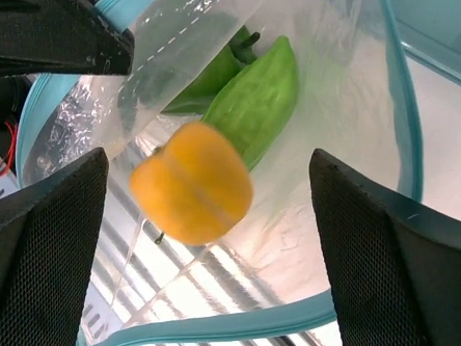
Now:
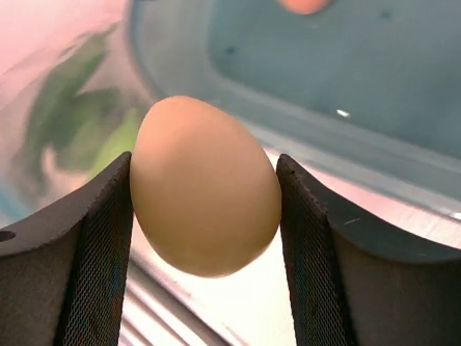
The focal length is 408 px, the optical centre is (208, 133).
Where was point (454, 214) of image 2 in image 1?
out of view
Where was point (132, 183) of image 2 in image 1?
moved
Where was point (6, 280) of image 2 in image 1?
on the gripper
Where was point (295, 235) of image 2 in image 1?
on the gripper
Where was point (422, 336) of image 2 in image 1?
on the gripper
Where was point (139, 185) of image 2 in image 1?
moved
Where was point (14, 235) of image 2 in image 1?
on the gripper
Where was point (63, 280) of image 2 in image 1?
on the gripper
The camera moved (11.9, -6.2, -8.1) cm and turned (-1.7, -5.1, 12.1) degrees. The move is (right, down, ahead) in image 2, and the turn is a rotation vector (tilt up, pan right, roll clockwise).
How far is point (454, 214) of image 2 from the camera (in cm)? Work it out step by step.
Same point in image 1: out of view, so can't triangulate
Depth by eye ~ 31.1 cm
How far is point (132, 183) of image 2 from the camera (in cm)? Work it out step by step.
Same point in image 1: it moved, so can't triangulate
Depth by eye ~ 14.3 cm
